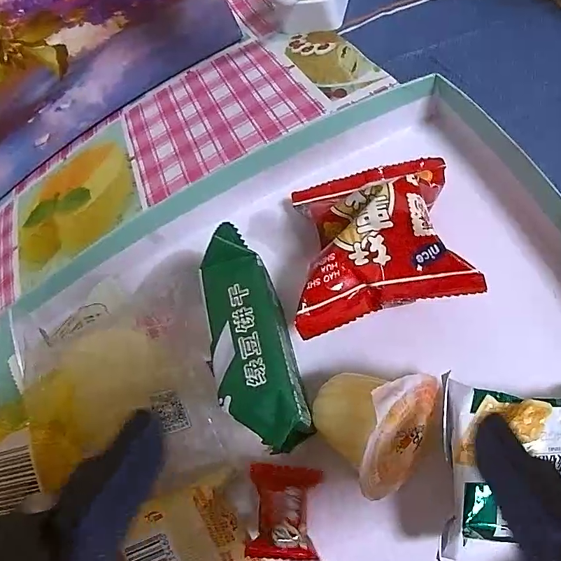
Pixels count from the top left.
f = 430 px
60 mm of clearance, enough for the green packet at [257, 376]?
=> Yes
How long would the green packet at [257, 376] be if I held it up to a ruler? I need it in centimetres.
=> Around 8.6 cm
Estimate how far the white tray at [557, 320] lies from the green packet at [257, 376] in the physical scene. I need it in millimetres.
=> Around 130 mm
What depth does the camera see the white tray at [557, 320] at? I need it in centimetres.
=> Around 16.7 cm
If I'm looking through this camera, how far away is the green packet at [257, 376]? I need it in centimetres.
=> Around 14.6 cm
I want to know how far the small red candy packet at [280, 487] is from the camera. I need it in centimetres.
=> Around 15.4 cm
